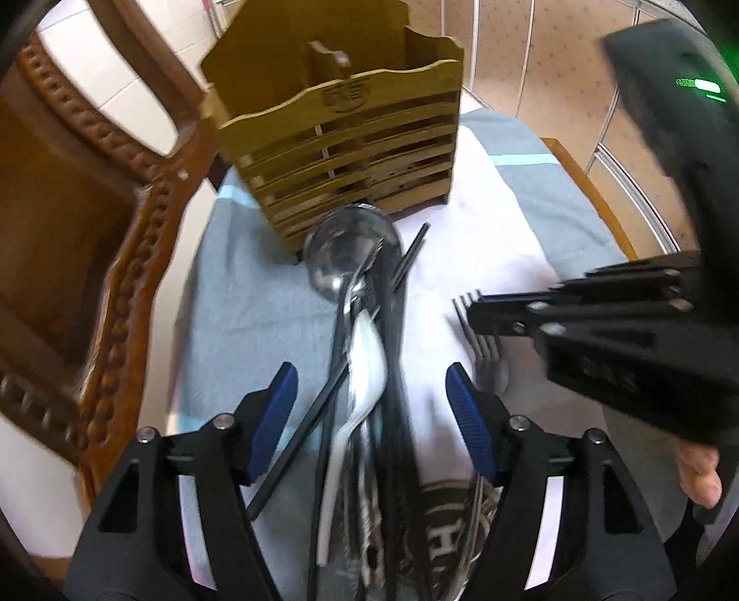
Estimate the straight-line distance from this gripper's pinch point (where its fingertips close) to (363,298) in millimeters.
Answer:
47

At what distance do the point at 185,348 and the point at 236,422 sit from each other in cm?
13.0

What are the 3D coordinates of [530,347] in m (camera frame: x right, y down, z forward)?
(0.095, 0.031, 0.147)

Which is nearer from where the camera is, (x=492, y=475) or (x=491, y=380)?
(x=492, y=475)

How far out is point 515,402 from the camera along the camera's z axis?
0.441 ft

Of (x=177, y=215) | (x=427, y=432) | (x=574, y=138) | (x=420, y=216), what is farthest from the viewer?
(x=574, y=138)

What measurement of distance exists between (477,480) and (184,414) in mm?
176

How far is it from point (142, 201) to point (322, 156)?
0.117 meters

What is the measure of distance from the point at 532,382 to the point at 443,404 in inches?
2.12

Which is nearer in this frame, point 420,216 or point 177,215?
point 177,215

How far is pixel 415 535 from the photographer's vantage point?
0.099 metres

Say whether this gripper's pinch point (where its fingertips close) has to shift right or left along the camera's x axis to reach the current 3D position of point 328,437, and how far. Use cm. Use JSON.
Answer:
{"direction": "left", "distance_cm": 2.2}

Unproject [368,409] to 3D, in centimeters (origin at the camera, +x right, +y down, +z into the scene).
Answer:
(0.0, 5.6, 13.1)

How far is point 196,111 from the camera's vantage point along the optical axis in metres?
0.174

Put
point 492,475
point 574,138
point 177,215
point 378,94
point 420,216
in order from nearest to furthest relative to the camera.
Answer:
point 492,475, point 378,94, point 177,215, point 420,216, point 574,138

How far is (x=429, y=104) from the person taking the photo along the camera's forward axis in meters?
0.129

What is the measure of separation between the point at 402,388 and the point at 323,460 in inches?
2.30

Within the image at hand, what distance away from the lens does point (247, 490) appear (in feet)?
0.418

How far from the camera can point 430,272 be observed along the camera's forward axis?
18.2 centimetres

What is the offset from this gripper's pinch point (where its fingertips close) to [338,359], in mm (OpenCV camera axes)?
(-17, 1, 25)

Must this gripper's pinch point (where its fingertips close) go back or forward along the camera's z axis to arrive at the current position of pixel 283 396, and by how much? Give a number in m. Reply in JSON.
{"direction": "back", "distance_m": 0.030}

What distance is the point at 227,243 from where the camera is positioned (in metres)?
0.207

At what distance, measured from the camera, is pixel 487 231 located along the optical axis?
0.188 metres

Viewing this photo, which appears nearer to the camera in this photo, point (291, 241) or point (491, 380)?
point (491, 380)

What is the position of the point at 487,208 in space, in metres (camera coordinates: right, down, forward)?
(0.089, -0.066, 0.197)

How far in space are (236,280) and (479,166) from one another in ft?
0.719

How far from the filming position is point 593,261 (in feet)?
0.529
